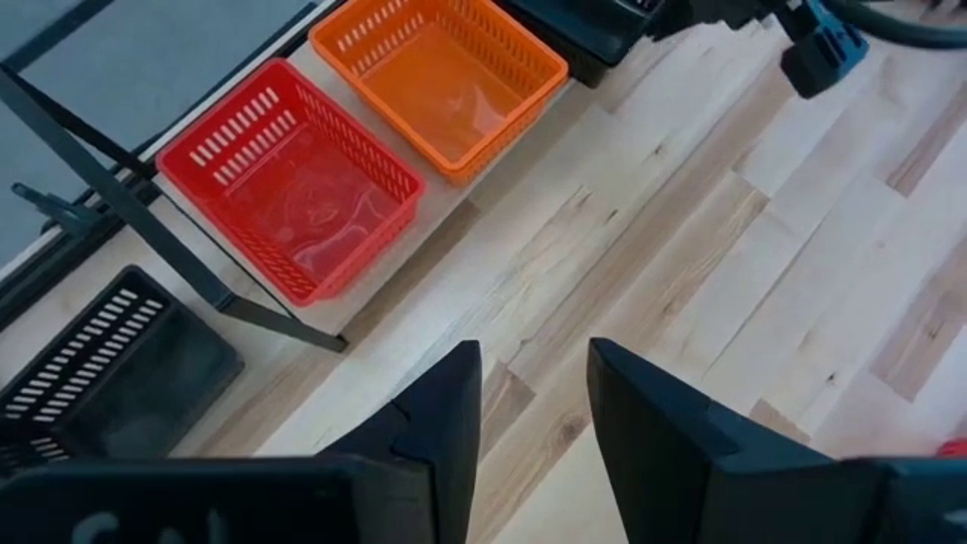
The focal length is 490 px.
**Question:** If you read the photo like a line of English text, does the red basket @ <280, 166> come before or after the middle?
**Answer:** before

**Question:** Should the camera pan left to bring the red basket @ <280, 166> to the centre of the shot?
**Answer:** yes

